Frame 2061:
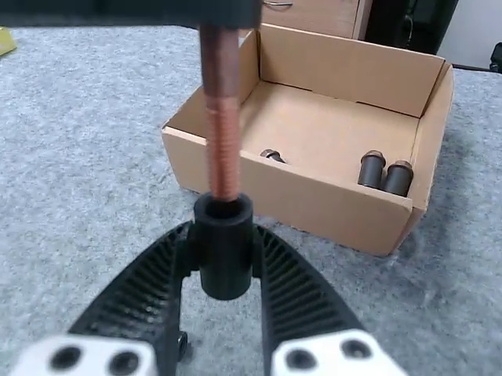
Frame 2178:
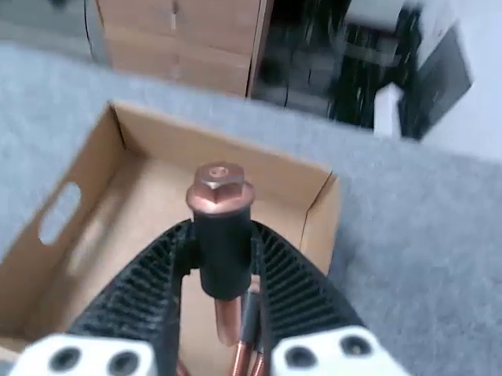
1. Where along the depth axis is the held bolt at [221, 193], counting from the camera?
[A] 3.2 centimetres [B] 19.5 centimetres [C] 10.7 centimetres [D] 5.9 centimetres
[C] 10.7 centimetres
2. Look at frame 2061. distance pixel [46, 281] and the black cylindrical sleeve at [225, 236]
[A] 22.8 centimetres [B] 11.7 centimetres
[A] 22.8 centimetres
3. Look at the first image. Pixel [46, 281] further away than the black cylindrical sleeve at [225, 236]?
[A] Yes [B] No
[A] Yes
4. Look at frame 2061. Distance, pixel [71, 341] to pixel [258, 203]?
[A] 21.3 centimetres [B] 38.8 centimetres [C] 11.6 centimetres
[A] 21.3 centimetres
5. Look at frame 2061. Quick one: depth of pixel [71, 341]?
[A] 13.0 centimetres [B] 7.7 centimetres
[B] 7.7 centimetres
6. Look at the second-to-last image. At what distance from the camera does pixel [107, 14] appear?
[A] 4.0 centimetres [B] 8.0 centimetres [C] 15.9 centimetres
[B] 8.0 centimetres
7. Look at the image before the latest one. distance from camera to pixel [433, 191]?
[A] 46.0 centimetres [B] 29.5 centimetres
[B] 29.5 centimetres
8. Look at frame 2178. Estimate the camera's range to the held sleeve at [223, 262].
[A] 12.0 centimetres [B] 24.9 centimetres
[A] 12.0 centimetres
